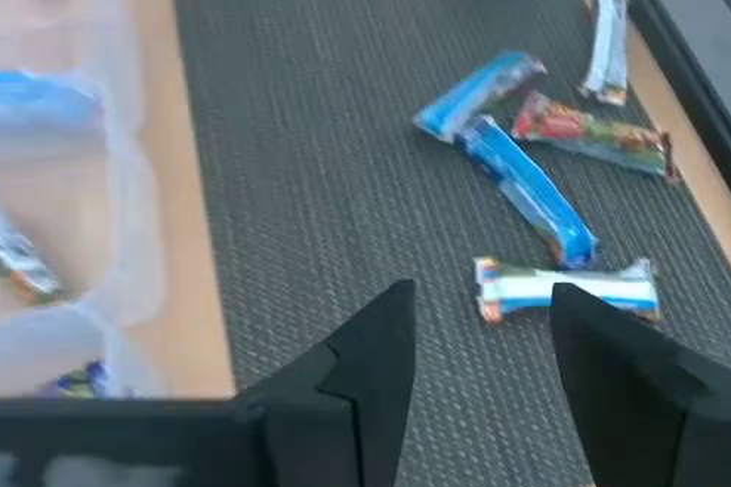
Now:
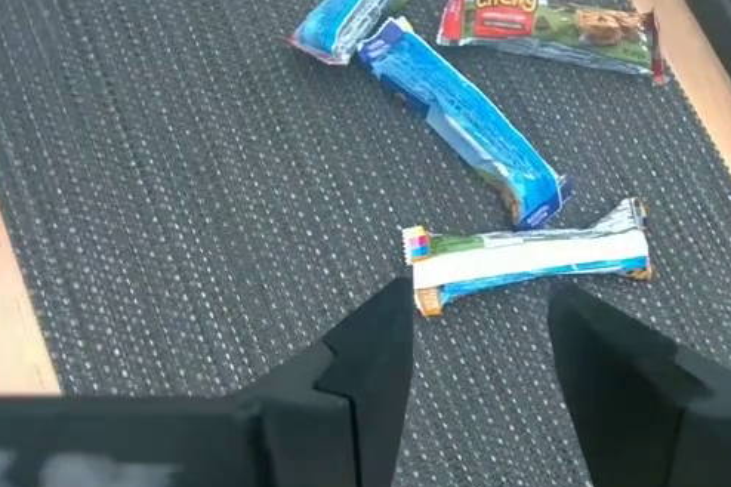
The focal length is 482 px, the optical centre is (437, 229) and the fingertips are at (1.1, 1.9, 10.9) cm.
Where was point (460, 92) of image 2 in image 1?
[528, 170]
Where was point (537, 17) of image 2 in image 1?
[585, 126]
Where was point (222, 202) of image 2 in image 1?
[351, 223]
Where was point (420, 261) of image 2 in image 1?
[488, 282]
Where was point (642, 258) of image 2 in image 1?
[652, 302]
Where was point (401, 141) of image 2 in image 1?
[480, 199]
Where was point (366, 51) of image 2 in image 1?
[463, 134]
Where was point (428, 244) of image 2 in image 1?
[494, 271]
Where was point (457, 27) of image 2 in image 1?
[527, 127]
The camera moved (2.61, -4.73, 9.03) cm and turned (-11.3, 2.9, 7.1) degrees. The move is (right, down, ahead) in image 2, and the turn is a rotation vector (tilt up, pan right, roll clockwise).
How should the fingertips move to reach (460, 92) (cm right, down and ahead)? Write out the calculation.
Same point in image 1: (528, 170)
Lens distortion: small
With the camera's turn undone = (528, 170) rotated by (11.3, -2.9, -7.1) degrees = (492, 61)
Disparity in x = 492 - 460 = 32 px
Pixels from centre = 492 - 437 = 55 px
Depth = (focal length * move right - pixels from centre * move ahead) / disparity = (482 * 2.61 - 55 * 9.03) / 32 = (1258.02 - 496.65) / 32 = 761.37 / 32 = 23.8 cm
Right of the camera = (x - centre x) * depth / focal length = (460 - 437) * 23.8 / 482 = 1.1 cm
Down from the camera = (y - centre y) * depth / focal length = (92 - 229) * 23.8 / 482 = -6.8 cm
From the fingertips = (right, down, depth) - fingertips = (1.1, -6.8, 23.8) - (1.1, 1.9, 10.9) = (0.0, -8.7, 12.9) cm
Would the fingertips close on that exact spot? no
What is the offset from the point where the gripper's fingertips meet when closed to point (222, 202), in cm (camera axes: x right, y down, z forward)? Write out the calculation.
Same point in image 1: (351, 223)
Lens distortion: small
With the camera's turn undone = (351, 223) rotated by (11.3, -2.9, -7.1) degrees = (317, 139)
Disparity in x = 317 - 222 = 95 px
Pixels from centre = 317 - 437 = -120 px
Depth = (focal length * move right - pixels from centre * move ahead) / disparity = (482 * 2.61 - (-120) * 9.03) / 95 = (1258.02 - (-1083.6)) / 95 = 2341.62 / 95 = 24.6 cm
Right of the camera = (x - centre x) * depth / focal length = (222 - 437) * 24.6 / 482 = -11.0 cm
Down from the camera = (y - centre y) * depth / focal length = (202 - 229) * 24.6 / 482 = -1.4 cm
From the fingertips = (right, down, depth) - fingertips = (-11.0, -1.4, 24.6) - (1.1, 1.9, 10.9) = (-12.1, -3.3, 13.7) cm
Would the fingertips close on that exact spot? no
